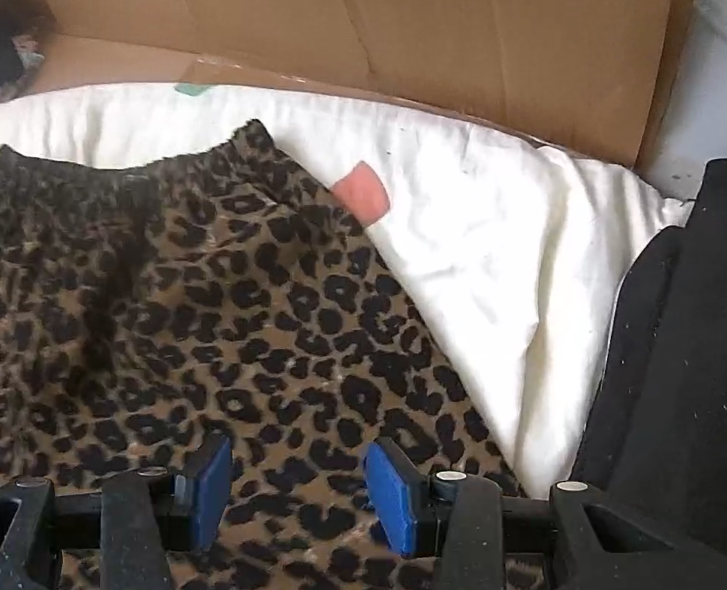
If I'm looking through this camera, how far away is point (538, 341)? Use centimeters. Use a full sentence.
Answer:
Along the camera's viewing axis, point (538, 341) is 32.8 cm out.
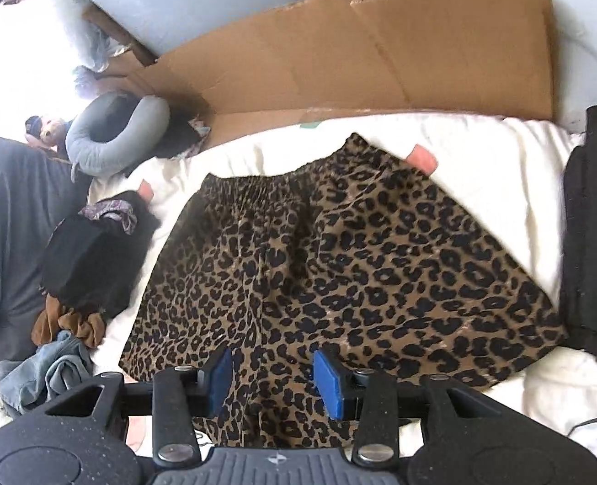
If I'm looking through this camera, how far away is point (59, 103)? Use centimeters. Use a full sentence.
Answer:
Along the camera's viewing axis, point (59, 103) is 71.9 cm out.
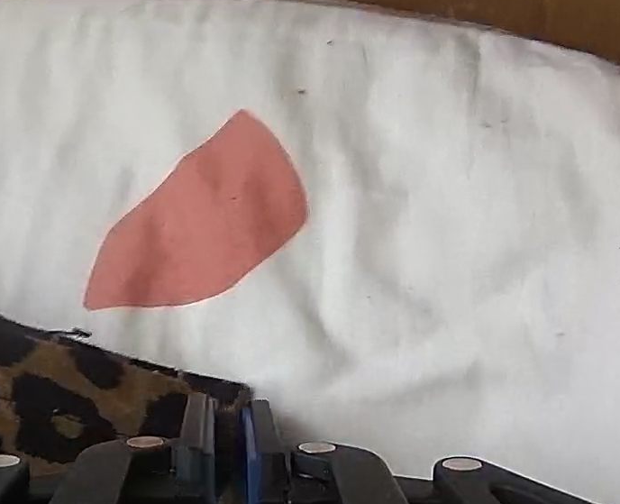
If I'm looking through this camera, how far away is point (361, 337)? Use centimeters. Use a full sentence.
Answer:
Along the camera's viewing axis, point (361, 337) is 17.5 cm out.
